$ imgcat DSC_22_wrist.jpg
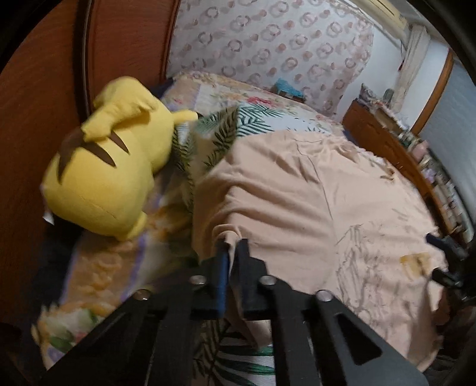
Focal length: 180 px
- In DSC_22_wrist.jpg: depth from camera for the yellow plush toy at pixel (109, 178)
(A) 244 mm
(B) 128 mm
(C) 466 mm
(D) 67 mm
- A
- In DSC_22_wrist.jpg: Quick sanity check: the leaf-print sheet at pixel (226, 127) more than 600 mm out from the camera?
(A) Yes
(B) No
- B
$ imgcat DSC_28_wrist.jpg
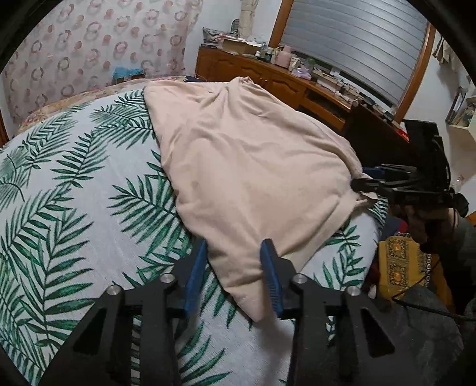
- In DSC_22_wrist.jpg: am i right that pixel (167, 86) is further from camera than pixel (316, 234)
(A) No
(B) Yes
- B
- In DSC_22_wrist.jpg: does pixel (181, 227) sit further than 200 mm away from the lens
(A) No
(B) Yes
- B
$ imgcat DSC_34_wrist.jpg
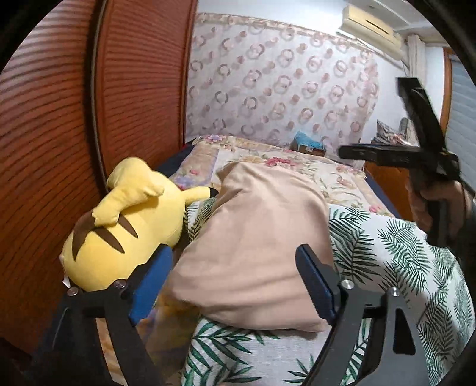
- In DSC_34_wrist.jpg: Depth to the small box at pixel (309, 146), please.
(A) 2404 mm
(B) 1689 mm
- B
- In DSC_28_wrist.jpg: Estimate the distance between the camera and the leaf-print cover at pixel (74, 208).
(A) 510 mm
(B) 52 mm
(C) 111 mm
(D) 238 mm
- C
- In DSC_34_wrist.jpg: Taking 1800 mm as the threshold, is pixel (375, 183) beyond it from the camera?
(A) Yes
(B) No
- B
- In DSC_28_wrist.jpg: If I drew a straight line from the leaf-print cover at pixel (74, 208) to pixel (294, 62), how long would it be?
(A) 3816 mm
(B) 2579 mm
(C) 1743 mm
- C
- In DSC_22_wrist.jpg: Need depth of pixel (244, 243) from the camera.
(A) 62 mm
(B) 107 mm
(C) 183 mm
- B
